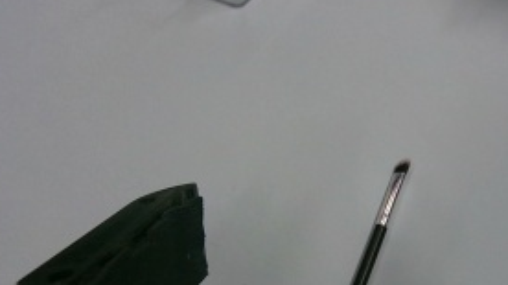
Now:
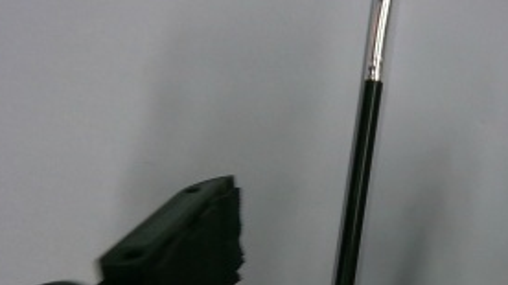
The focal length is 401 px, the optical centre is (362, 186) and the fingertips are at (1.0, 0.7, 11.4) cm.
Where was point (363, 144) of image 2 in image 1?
[365, 265]
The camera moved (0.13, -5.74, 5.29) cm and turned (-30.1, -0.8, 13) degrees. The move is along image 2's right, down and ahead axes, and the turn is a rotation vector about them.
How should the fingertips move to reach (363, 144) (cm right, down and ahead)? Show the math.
Match in image 1: (365, 265)
Lens distortion: small
With the camera's turn undone = (365, 265) rotated by (30.1, 0.8, -13) degrees = (364, 47)
Disparity in y = 47 - 144 = -97 px
Pixels from centre = 47 - 186 = -139 px
Depth = (focal length · move down - pixels from centre · move ahead) / disparity = (401 · (-5.74) - (-139) · 5.29) / (-97) = (-2301.74 - (-735.31)) / (-97) = -1566.43 / (-97) = 16.1 cm
Right of the camera = (x - centre x) · depth / focal length = (363 - 362) · 16.1 / 401 = 0.0 cm
Down from the camera = (y - centre y) · depth / focal length = (144 - 186) · 16.1 / 401 = -1.7 cm
Offset = (right, down, depth) - fingertips = (0.0, -1.7, 16.1) - (1.0, 0.7, 11.4) = (-1.0, -2.4, 4.7) cm
Between the fingers? no
